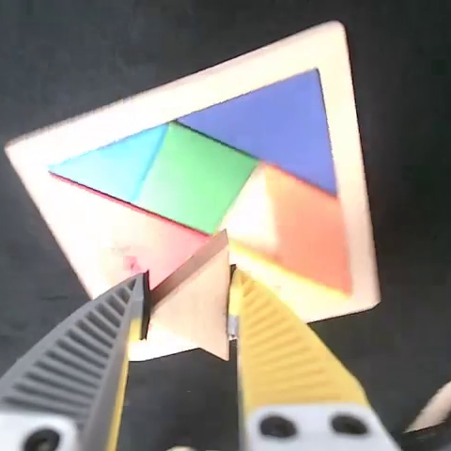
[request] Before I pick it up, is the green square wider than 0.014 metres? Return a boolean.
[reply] true
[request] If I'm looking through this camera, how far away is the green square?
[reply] 0.152 metres
